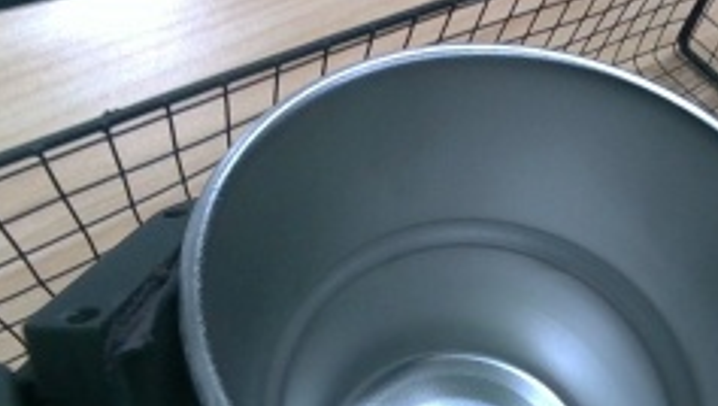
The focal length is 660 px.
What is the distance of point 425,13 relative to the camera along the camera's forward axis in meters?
0.174

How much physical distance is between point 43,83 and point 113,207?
0.064 meters

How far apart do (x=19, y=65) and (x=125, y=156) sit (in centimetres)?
6.0

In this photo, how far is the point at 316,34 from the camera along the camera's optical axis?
11.32 inches

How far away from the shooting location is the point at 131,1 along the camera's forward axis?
292 millimetres

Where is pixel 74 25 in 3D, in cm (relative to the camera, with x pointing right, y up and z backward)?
(-10.9, 6.8, -28.1)

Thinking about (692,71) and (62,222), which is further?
(692,71)

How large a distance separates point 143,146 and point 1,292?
0.065 m

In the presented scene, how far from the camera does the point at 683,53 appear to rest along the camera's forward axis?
28.9cm

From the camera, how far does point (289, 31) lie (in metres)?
0.287

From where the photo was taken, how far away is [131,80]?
0.267 meters

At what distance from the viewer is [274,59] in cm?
15.8

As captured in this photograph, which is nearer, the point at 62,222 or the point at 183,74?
the point at 62,222

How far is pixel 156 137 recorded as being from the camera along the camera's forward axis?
251 millimetres

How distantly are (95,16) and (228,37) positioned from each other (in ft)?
0.169

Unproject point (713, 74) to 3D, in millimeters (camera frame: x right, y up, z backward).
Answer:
(160, 59, -280)
